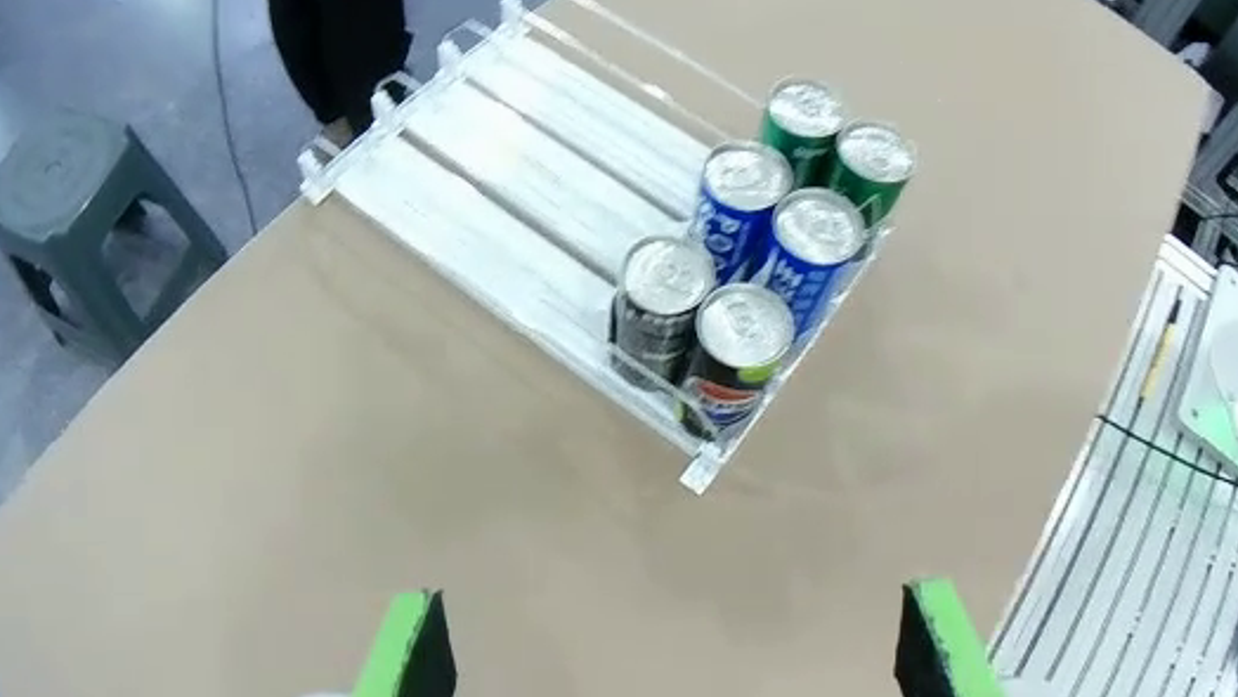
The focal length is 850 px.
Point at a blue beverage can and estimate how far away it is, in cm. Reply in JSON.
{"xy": [745, 180], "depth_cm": 48.7}
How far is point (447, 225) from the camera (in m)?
0.609
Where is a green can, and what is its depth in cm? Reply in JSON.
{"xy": [802, 121], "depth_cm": 51.3}
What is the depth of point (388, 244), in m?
0.598
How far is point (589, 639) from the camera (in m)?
0.495
